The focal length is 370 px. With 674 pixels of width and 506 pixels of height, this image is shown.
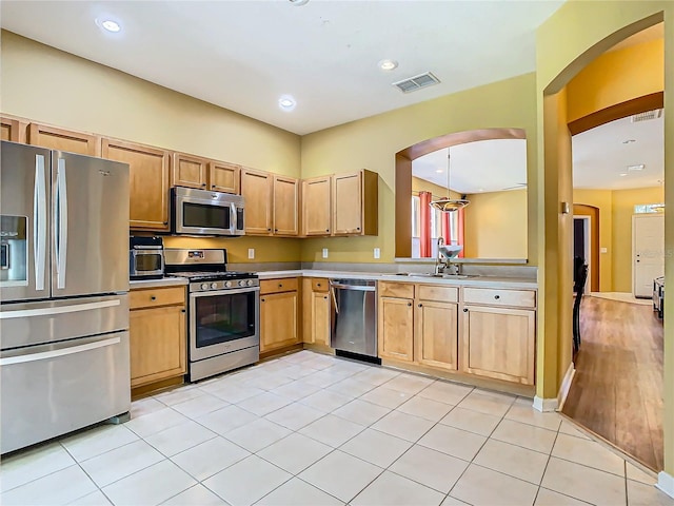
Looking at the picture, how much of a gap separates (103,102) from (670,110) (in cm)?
397

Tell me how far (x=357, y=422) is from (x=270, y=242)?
2663 mm

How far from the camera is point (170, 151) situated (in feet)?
11.3

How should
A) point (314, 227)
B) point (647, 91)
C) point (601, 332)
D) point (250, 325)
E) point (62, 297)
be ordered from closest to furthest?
point (62, 297), point (647, 91), point (250, 325), point (314, 227), point (601, 332)

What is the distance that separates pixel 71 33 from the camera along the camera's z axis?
2.71 meters

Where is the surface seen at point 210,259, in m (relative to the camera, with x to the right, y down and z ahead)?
(-1.36, 0.07, 3.94)

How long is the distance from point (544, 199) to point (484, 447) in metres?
1.82

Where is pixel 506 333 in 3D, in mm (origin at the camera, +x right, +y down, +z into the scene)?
(1380, 658, 2994)

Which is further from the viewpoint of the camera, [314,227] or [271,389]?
[314,227]

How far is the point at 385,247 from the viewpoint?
4.29 m

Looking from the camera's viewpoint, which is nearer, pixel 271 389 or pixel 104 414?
pixel 104 414

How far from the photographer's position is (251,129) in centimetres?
441

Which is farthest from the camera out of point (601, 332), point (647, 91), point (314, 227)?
point (601, 332)

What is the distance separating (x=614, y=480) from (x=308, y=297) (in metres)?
3.14

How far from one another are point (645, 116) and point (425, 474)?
14.5 ft

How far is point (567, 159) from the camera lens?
340cm

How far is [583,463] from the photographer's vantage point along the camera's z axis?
2064mm

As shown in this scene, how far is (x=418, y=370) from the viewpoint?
3.59 meters

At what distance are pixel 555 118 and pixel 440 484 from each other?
268cm

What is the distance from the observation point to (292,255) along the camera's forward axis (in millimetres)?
4984

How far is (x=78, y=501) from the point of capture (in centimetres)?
173

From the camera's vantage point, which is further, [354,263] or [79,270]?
[354,263]

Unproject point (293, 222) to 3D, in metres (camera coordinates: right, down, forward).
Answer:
(-0.55, -0.38, 4.62)
